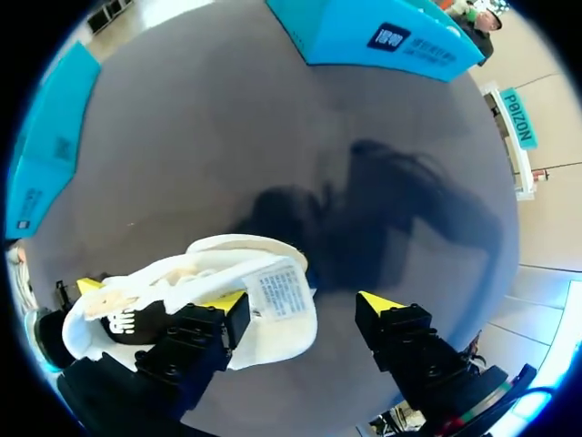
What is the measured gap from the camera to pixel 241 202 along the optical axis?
0.603 feet

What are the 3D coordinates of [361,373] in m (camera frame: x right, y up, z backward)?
(0.086, -0.225, -0.213)

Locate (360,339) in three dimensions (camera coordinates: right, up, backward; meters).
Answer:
(0.074, -0.151, -0.210)

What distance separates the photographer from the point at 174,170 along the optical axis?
0.168m

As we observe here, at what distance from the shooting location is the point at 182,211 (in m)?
0.171

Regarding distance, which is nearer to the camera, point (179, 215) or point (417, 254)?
point (179, 215)

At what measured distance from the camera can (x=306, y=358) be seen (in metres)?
0.197

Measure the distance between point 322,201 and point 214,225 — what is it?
114 millimetres

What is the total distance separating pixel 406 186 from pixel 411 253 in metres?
0.089

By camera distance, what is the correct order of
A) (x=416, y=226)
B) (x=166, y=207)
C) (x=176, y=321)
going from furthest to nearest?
(x=416, y=226) → (x=166, y=207) → (x=176, y=321)

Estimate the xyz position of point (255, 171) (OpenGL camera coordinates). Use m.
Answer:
(-0.050, 0.053, -0.186)

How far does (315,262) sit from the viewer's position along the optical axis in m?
0.198

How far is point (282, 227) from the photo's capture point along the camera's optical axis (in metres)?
0.192

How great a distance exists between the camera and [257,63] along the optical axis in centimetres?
18.2

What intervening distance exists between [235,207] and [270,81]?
0.161 m

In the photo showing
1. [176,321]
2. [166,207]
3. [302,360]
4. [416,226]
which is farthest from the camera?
[416,226]

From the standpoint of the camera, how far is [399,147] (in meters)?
0.220

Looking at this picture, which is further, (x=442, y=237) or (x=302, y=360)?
(x=442, y=237)

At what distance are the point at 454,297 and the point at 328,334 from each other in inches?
9.71

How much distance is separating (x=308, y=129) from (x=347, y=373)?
32.6 cm

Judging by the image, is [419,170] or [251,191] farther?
[419,170]

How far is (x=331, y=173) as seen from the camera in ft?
0.660

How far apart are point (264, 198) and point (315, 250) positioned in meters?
0.075
